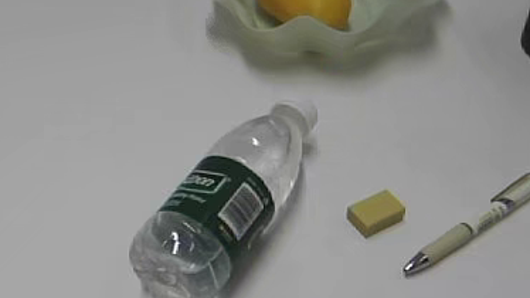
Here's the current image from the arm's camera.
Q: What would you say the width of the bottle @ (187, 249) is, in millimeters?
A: My estimate is 56 millimeters.
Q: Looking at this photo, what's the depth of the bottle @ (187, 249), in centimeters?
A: I'd say 38.9 centimeters.
